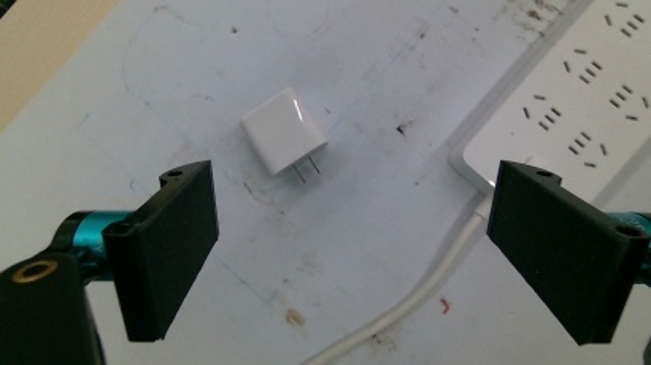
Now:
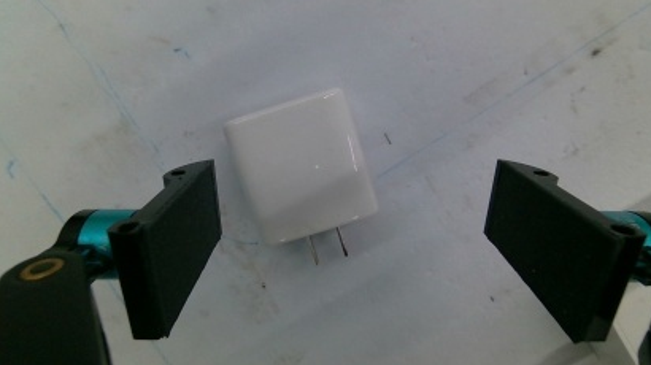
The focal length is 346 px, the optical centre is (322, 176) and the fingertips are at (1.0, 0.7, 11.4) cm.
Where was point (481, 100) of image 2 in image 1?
[371, 76]
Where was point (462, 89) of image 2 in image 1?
[359, 74]
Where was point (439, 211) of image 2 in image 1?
[368, 142]
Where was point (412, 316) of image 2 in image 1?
[372, 207]
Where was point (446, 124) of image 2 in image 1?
[357, 94]
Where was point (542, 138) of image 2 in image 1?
[411, 86]
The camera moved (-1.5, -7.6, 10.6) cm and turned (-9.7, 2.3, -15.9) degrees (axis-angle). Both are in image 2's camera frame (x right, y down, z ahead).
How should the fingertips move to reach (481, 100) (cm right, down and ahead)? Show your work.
Match in image 1: (371, 76)
Lens distortion: small
With the camera's turn undone = (371, 76) rotated by (9.7, -2.3, 15.9) degrees = (395, 27)
Parallax in x = 395 - 481 = -86 px
Pixels from centre = 395 - 322 = 73 px
Depth = (focal length · move right - pixels from centre · move ahead) / parallax = (346 · (-1.5) - 73 · 10.6) / (-86) = (-519 - 773.8) / (-86) = -1292.8 / (-86) = 15.0 cm
Right of the camera = (x - centre x) · depth / focal length = (481 - 322) · 15.0 / 346 = 6.9 cm
Down from the camera = (y - centre y) · depth / focal length = (100 - 176) · 15.0 / 346 = -3.3 cm
From the fingertips = (right, down, depth) - fingertips = (6.9, -3.3, 15.0) - (1.0, 0.7, 11.4) = (5.9, -4.0, 3.6) cm
Would closing now pinch that exact spot? no
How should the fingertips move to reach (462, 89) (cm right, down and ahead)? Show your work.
Match in image 1: (359, 74)
Lens distortion: small
With the camera's turn undone = (359, 74) rotated by (9.7, -2.3, 15.9) degrees = (384, 21)
Parallax in x = 384 - 462 = -78 px
Pixels from centre = 384 - 322 = 62 px
Depth = (focal length · move right - pixels from centre · move ahead) / parallax = (346 · (-1.5) - 62 · 10.6) / (-78) = (-519 - 657.2) / (-78) = -1176.2 / (-78) = 15.1 cm
Right of the camera = (x - centre x) · depth / focal length = (462 - 322) · 15.1 / 346 = 6.1 cm
Down from the camera = (y - centre y) · depth / focal length = (89 - 176) · 15.1 / 346 = -3.8 cm
From the fingertips = (right, down, depth) - fingertips = (6.1, -3.8, 15.1) - (1.0, 0.7, 11.4) = (5.1, -4.5, 3.7) cm
Would closing now pinch that exact spot? no
